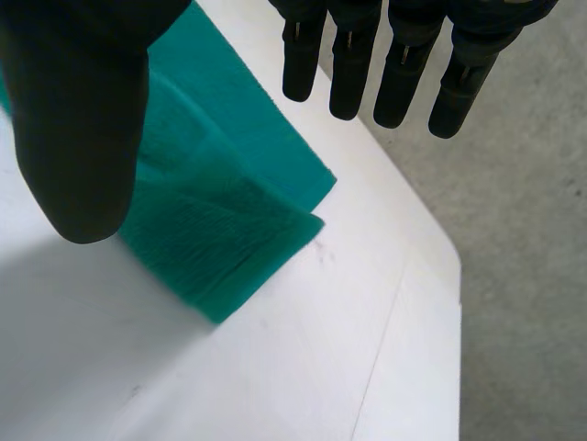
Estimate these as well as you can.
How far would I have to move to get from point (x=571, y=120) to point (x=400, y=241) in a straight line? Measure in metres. 0.332 m.
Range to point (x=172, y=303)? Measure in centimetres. 21.0 cm.
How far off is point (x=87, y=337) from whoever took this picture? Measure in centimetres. 17.0 cm.
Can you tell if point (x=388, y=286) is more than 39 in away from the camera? No.
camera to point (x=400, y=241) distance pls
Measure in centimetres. 49.2 cm.
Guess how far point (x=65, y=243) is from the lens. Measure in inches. 7.3 in.
